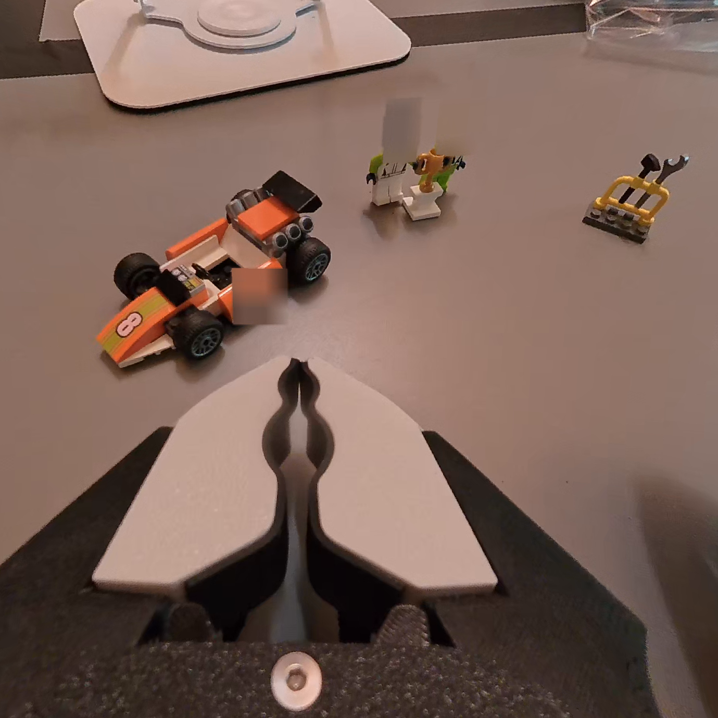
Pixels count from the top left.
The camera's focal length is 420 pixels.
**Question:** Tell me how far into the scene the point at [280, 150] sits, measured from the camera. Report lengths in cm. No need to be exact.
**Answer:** Looks like 26 centimetres.

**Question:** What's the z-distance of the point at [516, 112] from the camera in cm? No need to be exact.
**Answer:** Approximately 31 centimetres.

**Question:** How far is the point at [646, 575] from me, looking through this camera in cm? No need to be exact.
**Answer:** 16 centimetres from the camera.

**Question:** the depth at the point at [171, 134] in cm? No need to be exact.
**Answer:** It's 26 centimetres away.

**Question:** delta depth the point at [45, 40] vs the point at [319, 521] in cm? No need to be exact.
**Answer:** 23 centimetres behind.

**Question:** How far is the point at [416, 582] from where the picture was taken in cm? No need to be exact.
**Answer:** It's roughly 6 centimetres from the lens.

